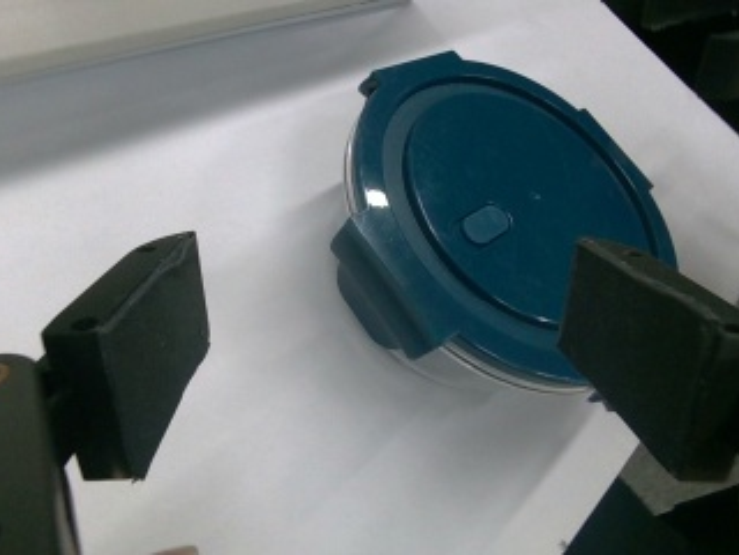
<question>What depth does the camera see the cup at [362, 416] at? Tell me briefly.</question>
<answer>I can't see the cup here.</answer>
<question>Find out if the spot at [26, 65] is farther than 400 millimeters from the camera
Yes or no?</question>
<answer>No.</answer>
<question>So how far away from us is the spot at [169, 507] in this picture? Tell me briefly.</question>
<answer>From the lens, the spot at [169, 507] is about 161 millimeters away.</answer>
